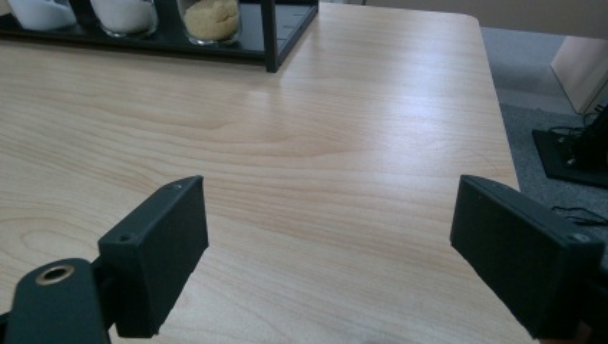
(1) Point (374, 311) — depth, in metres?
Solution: 0.134 metres
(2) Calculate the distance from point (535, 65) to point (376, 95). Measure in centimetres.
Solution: 206.5 centimetres
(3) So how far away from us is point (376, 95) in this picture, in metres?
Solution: 0.269 metres
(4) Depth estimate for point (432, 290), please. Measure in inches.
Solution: 5.5 inches
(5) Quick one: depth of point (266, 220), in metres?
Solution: 0.171 metres
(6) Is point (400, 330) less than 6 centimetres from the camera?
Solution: no
